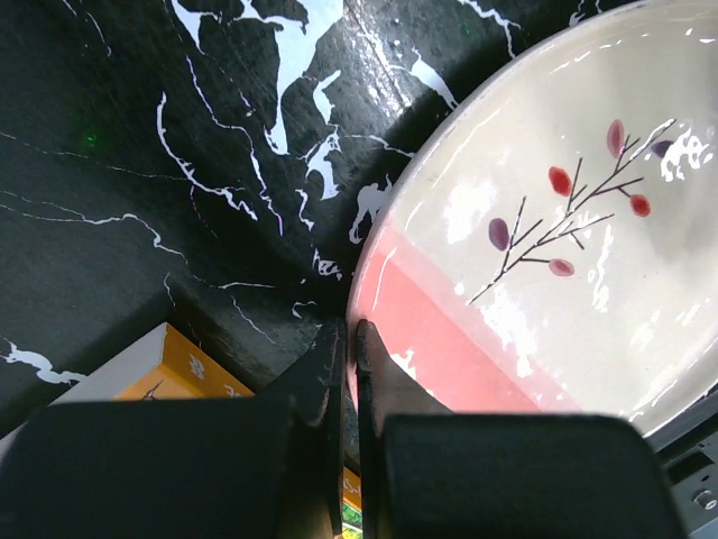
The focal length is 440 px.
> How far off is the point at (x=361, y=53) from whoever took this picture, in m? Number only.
0.117
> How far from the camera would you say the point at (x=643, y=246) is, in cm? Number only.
16.8
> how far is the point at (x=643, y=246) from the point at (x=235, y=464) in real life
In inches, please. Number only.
7.1
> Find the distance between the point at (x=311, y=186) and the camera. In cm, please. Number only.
13.1
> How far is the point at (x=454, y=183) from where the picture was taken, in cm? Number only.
13.5
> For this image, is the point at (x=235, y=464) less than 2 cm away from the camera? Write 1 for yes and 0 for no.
0
